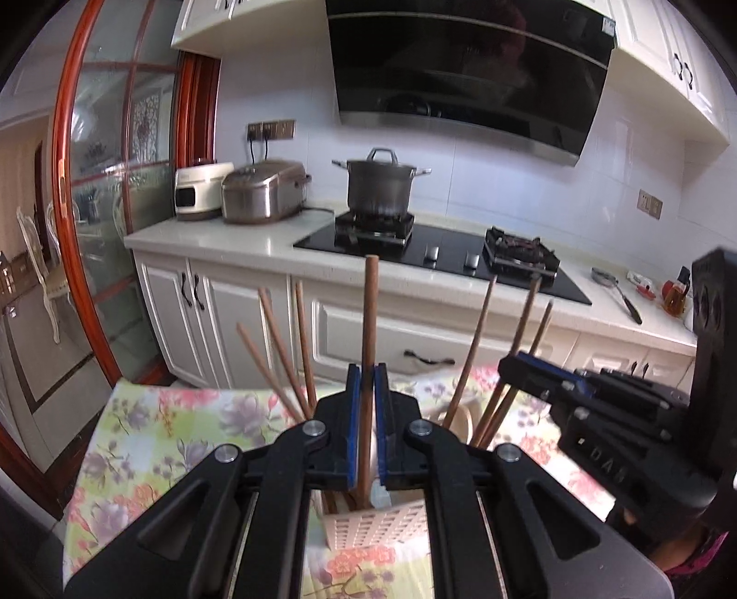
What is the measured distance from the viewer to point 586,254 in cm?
94.6

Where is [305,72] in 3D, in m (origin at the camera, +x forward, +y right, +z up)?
(0.896, -0.264, 0.986)

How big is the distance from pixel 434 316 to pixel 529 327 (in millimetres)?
228

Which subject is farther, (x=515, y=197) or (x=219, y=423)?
(x=515, y=197)

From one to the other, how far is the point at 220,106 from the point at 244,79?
190mm

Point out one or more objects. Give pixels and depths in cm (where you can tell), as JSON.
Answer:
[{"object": "hob", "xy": [441, 257], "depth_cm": 70.4}, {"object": "white perforated utensil holder", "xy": [363, 525], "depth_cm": 15.9}, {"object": "red-framed glass door", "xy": [115, 184]}, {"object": "floral-cloth table", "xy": [152, 428], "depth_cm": 29.1}, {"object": "steel pot", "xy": [379, 184], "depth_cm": 73.1}]

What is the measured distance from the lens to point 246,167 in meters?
0.854

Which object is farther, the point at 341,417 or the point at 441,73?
the point at 441,73

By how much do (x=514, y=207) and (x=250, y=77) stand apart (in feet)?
4.356

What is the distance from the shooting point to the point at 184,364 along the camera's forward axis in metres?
1.040

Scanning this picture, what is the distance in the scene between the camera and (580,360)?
1.914 feet

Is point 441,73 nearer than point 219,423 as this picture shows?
No

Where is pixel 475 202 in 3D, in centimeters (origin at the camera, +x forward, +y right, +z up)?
(100.6, 42.1, 39.4)

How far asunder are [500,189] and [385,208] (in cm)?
53.1

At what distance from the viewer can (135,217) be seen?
3.095 feet

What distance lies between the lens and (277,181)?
85.0cm

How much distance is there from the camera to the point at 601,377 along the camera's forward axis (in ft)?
0.406

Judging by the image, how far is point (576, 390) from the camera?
0.360 ft
